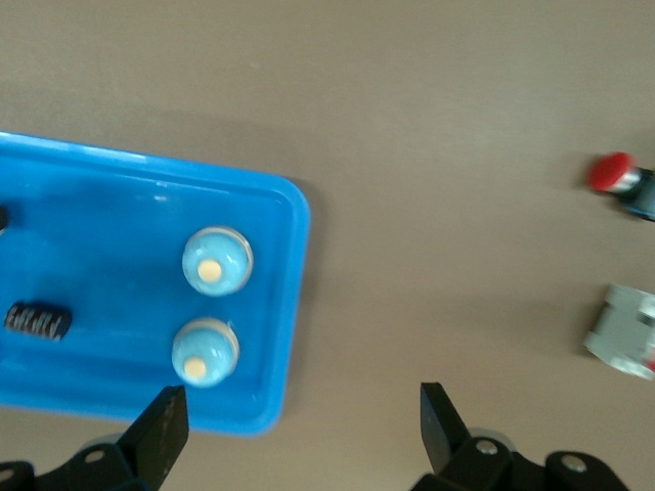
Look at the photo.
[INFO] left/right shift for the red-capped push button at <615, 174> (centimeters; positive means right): 26.8
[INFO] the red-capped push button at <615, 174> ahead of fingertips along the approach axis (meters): 0.198
